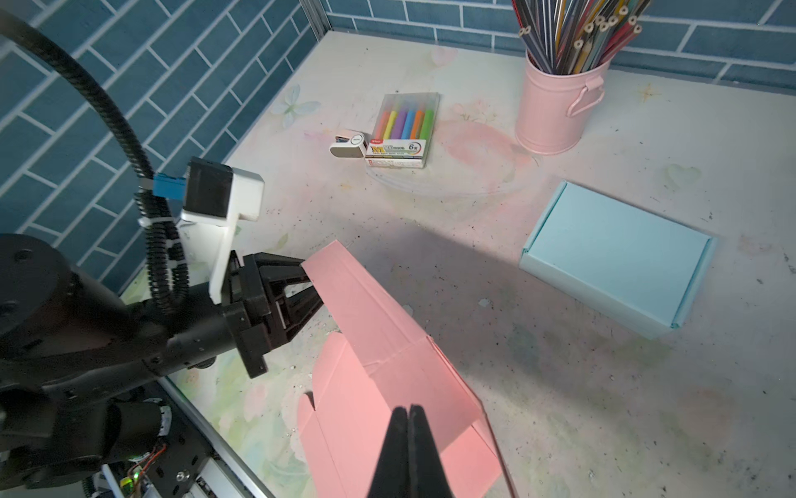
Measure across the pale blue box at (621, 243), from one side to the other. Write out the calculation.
True span ≈ 11.4 cm
Opposite edges: (593, 308), (637, 208)
Span in pixels = √((637 - 593)² + (308 - 208)²) = 109 px
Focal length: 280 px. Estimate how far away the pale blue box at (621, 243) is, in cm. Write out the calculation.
Distance from the camera = focal length · true span / span in pixels = 280 · 11.4 / 109 = 29.3 cm
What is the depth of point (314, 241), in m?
0.45
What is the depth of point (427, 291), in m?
0.38
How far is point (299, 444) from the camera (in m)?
0.34
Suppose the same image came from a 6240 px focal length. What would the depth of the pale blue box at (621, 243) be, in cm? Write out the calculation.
Distance from the camera = focal length · true span / span in pixels = 6240 · 11.4 / 109 = 652.6 cm
